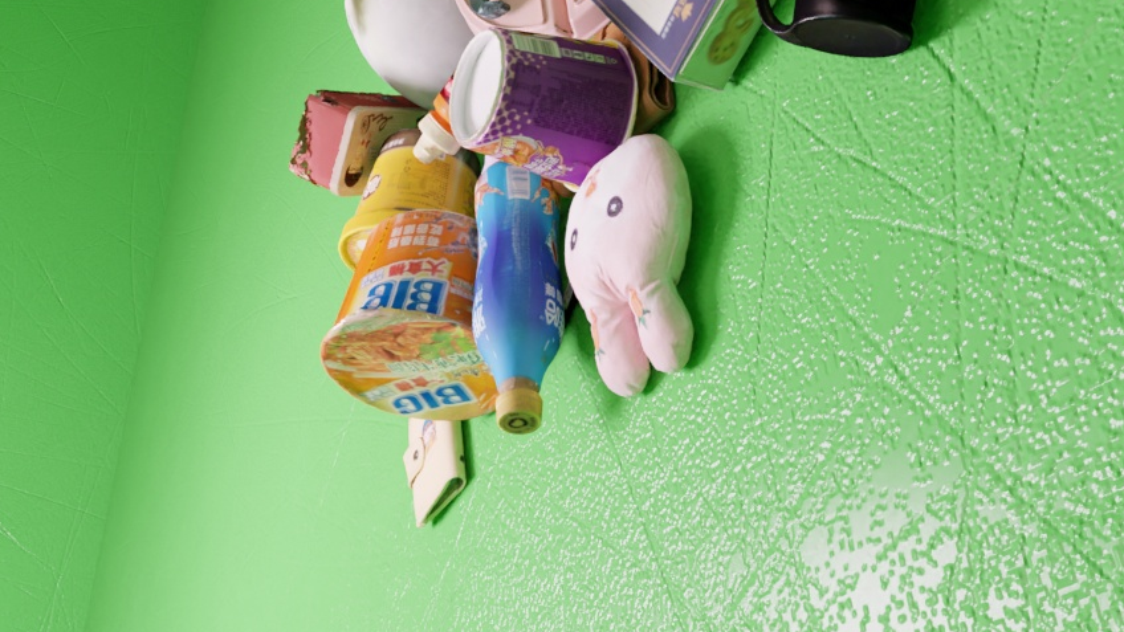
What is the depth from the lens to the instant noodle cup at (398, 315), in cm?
94.2
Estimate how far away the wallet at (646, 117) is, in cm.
88.3
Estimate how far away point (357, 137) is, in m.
1.122
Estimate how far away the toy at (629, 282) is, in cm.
76.4
